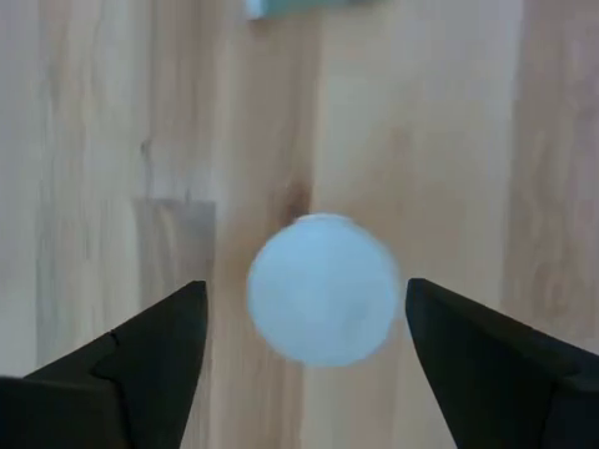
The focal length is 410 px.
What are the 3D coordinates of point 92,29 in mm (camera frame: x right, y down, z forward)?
(-97, -91, 182)

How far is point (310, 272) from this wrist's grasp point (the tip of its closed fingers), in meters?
0.012

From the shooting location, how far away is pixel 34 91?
182 millimetres

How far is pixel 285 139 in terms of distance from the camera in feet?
0.609

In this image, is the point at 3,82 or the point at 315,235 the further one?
the point at 3,82

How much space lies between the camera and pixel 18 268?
187mm

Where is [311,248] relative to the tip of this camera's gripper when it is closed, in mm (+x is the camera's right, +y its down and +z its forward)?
(1, -13, 9)

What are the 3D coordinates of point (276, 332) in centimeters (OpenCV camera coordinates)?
(-0.7, 3.3, 12.2)

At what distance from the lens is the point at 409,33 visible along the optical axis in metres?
0.184

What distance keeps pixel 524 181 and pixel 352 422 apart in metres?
0.136

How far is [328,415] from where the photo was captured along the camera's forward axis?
19.2cm

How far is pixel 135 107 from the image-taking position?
0.603ft

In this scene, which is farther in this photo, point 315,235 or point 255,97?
point 255,97

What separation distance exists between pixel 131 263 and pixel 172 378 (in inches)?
4.90

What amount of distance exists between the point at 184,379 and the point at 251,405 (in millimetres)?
121

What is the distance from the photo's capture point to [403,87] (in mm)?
185

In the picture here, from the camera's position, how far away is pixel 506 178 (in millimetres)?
188

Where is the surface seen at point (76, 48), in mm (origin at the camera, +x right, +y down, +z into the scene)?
(-105, -83, 182)

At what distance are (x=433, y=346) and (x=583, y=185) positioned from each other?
14.2 centimetres

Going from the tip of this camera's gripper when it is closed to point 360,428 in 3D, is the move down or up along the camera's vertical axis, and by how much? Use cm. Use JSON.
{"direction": "down", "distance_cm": 7.7}

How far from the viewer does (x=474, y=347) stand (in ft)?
0.258

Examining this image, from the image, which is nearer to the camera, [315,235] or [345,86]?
[315,235]

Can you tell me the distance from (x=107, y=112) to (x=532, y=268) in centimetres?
20.9

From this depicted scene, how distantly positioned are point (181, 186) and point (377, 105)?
97 mm

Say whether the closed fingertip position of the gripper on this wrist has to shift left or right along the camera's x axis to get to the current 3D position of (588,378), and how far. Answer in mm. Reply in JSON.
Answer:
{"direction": "right", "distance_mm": 39}
